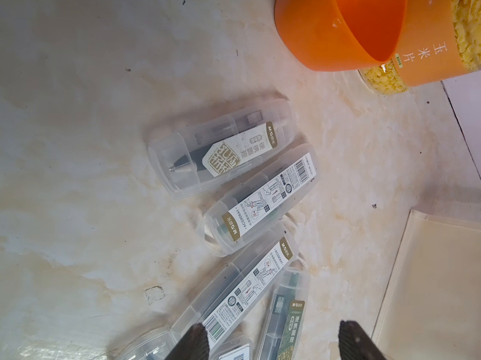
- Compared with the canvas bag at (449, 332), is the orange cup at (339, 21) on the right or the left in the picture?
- left
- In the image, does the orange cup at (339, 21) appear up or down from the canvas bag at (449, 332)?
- up
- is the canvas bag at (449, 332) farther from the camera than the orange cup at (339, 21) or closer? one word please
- farther
